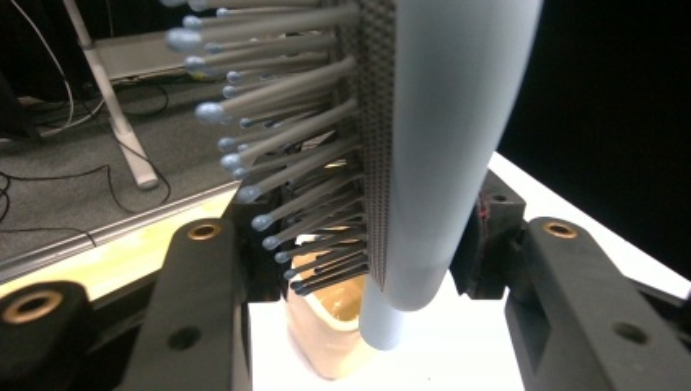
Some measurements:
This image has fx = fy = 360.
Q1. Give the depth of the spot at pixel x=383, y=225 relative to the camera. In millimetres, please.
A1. 78

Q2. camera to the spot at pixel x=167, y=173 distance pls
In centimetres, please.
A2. 136.0

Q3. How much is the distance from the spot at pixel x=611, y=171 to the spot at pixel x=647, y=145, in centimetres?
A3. 5.8

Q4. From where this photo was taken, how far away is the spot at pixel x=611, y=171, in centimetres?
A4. 55.4

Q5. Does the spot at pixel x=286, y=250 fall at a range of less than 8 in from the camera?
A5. Yes

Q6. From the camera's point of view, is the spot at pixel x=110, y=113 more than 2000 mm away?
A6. No

